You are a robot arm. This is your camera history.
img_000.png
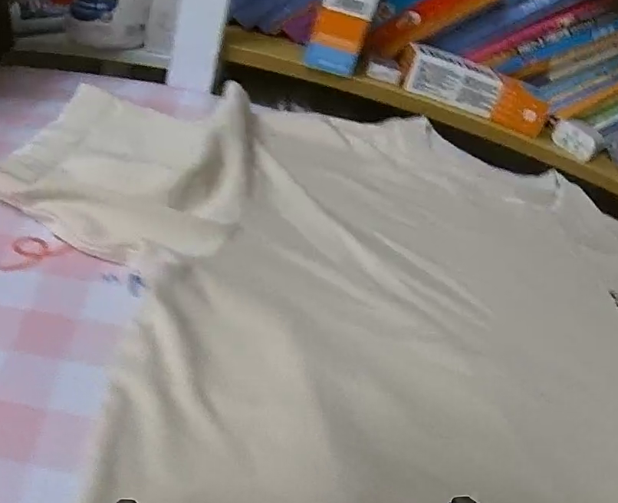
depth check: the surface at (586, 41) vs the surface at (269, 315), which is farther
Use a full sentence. Looking at the surface at (586, 41) and the surface at (269, 315), the one further back is the surface at (586, 41).
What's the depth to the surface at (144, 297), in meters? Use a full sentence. From where the picture was taken, the surface at (144, 297) is about 0.250 m away.
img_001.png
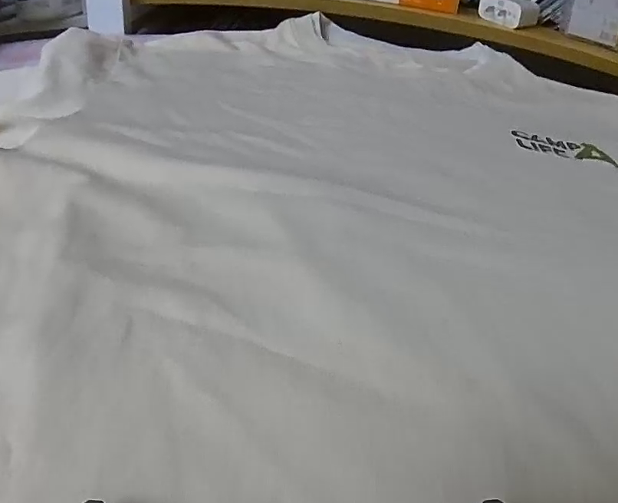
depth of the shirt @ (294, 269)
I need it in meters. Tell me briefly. The shirt @ (294, 269) appears at a camera distance of 0.229 m.
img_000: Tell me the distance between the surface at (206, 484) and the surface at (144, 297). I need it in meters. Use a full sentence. As the crow flies, the surface at (206, 484) to the surface at (144, 297) is 0.096 m.
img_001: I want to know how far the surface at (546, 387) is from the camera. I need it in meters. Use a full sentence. Seen from the camera, the surface at (546, 387) lies at a depth of 0.190 m.
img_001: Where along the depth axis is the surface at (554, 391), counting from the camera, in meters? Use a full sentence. From where the picture was taken, the surface at (554, 391) is about 0.189 m away.
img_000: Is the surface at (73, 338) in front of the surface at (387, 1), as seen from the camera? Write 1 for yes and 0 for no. 1
